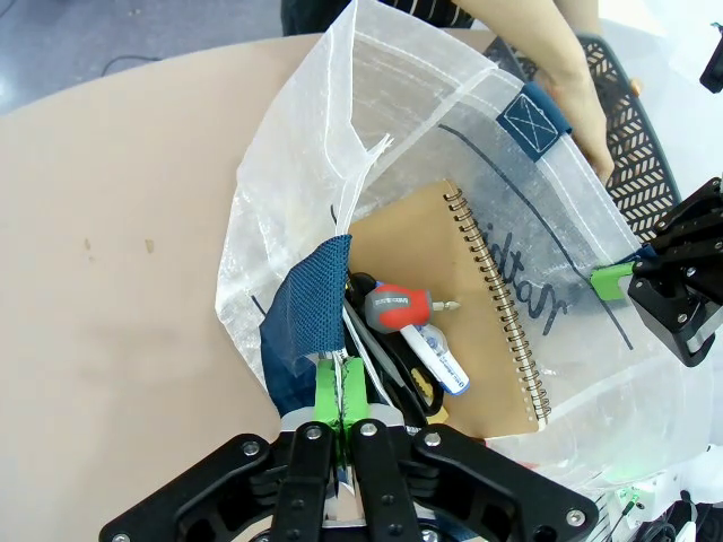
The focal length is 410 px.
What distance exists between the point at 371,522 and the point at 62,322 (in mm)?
336

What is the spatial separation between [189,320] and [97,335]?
84 millimetres

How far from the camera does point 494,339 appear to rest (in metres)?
0.224

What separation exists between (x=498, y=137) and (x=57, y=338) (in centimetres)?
36.2

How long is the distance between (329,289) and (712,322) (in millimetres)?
144

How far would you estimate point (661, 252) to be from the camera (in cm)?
14.7

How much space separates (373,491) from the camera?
0.274ft

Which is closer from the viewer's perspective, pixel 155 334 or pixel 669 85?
pixel 155 334

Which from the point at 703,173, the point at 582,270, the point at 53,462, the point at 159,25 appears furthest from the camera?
the point at 159,25

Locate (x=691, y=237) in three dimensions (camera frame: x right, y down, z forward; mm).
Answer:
(138, -23, 136)

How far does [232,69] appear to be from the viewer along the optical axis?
359mm

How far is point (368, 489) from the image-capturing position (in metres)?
0.084

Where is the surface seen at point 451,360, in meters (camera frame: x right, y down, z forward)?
(0.047, 0.039, 0.230)

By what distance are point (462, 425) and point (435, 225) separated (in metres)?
0.131

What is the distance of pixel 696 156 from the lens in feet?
2.486

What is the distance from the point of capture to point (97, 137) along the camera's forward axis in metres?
0.307

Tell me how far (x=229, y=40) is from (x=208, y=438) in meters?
1.567

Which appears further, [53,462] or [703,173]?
[703,173]

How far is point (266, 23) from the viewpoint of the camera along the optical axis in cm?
139.2

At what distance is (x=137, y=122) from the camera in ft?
1.058

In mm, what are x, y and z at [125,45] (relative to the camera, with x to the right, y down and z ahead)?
(-953, -963, 1192)

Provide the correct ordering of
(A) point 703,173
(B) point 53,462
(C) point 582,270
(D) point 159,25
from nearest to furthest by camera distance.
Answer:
(C) point 582,270 < (B) point 53,462 < (A) point 703,173 < (D) point 159,25
